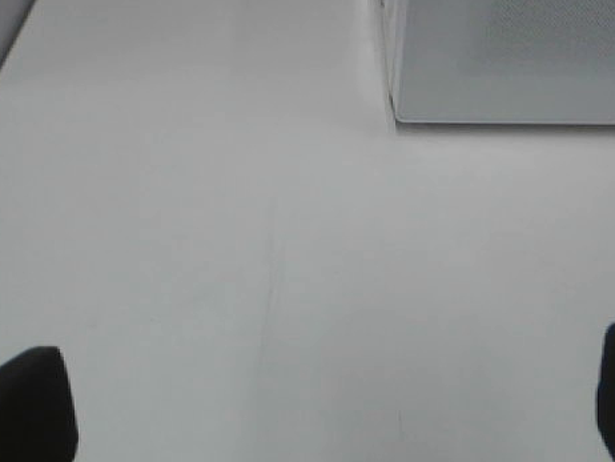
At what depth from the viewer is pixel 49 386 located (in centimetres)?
11.5

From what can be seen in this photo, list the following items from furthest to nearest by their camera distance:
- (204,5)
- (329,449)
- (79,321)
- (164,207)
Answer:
(204,5)
(164,207)
(79,321)
(329,449)

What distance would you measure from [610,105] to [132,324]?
407mm

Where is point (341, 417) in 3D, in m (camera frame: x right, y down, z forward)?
(0.020, 0.110, 0.391)

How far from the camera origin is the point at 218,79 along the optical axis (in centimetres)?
61.8

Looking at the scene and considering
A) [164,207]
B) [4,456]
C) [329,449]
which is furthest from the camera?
[164,207]

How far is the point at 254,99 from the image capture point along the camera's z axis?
0.597m

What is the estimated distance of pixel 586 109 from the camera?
1.746ft

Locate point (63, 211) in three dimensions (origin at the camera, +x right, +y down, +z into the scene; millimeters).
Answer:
(-184, -15, 509)

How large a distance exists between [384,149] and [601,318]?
21.6 cm

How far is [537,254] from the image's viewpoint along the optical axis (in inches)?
18.34

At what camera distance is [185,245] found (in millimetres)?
483

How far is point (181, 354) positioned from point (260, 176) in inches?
6.60

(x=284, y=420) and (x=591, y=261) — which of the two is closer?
(x=284, y=420)

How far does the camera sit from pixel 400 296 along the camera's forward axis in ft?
1.469

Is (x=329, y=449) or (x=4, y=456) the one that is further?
(x=329, y=449)

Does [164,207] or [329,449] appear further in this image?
[164,207]

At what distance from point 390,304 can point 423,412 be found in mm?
79

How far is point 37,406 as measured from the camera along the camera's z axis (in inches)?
4.35

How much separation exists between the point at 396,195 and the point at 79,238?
23.9 centimetres

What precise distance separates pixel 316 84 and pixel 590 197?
26.2 cm

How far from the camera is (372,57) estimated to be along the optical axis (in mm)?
635

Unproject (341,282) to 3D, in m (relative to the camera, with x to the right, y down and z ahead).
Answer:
(0.024, 0.036, 0.457)
